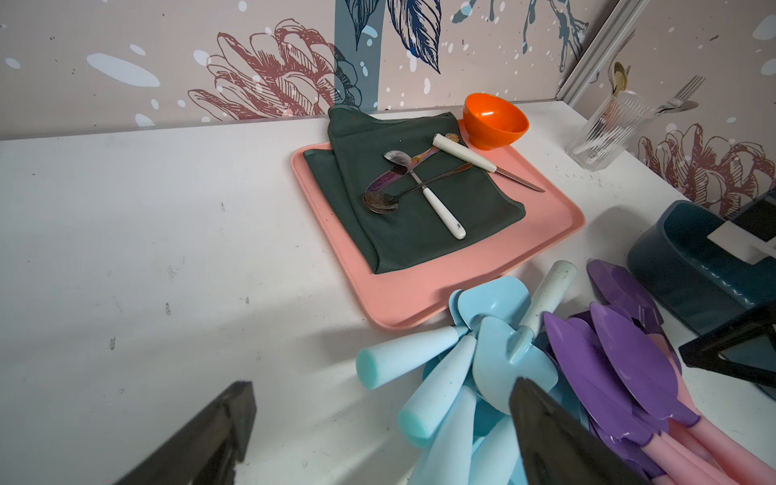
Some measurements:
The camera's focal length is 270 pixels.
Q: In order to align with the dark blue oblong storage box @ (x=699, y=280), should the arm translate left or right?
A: Right.
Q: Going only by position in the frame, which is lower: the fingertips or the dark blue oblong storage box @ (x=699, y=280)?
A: The fingertips.
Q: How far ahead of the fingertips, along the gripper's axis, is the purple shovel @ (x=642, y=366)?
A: Around 119 millimetres.
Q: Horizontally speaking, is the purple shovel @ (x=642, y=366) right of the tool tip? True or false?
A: True.
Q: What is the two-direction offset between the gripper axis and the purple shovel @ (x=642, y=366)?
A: 251 millimetres to the right, 135 millimetres down.
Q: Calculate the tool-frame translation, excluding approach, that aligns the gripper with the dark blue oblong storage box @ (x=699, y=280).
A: 361 millimetres to the right, 94 millimetres down.
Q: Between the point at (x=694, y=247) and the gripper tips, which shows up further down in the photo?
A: The gripper tips.
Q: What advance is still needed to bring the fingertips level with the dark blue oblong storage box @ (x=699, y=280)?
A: Around 193 millimetres.
